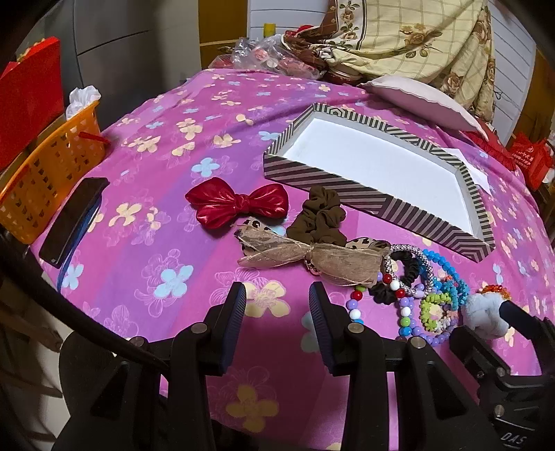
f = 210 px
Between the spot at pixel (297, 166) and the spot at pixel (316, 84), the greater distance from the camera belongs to the spot at pixel (316, 84).
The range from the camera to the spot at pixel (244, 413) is 114 millimetres.
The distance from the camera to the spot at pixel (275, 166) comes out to 239 millimetres.
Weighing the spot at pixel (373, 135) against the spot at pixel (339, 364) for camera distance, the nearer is the spot at pixel (339, 364).
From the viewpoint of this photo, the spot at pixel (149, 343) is 68 millimetres away.
